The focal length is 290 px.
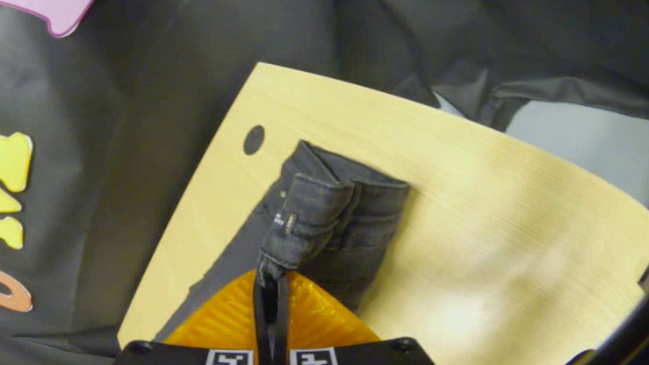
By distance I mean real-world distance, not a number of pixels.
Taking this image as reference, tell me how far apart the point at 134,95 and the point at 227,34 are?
8.42 inches

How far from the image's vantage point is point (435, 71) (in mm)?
871

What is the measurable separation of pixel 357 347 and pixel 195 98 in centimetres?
51.6

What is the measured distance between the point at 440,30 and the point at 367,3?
0.825 ft

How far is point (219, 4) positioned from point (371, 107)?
356 millimetres

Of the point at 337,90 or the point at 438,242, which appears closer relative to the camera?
the point at 438,242

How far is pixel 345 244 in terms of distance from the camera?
194 millimetres

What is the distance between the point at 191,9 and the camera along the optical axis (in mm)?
354

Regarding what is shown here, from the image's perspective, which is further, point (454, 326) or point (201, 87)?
point (201, 87)

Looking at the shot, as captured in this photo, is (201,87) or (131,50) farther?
(201,87)

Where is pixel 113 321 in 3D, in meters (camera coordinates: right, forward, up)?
(-0.623, 0.602, -0.537)

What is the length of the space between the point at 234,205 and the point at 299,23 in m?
0.450

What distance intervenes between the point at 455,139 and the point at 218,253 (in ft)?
1.281

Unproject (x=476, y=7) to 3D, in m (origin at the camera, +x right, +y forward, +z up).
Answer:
(0.461, 0.554, 0.517)

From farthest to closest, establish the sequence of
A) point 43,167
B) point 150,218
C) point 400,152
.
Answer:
1. point 150,218
2. point 43,167
3. point 400,152

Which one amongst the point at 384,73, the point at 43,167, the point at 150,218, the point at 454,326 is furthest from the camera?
the point at 384,73

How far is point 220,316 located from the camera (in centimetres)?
9.1

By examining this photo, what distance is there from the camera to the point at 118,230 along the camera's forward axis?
482 mm

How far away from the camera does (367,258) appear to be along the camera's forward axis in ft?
0.703

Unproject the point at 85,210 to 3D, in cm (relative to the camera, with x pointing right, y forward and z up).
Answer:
(-46.7, 40.9, -7.9)

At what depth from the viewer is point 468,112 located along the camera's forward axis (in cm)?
92.3

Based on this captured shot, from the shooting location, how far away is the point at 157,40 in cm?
35.1

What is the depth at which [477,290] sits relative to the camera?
0.621 feet
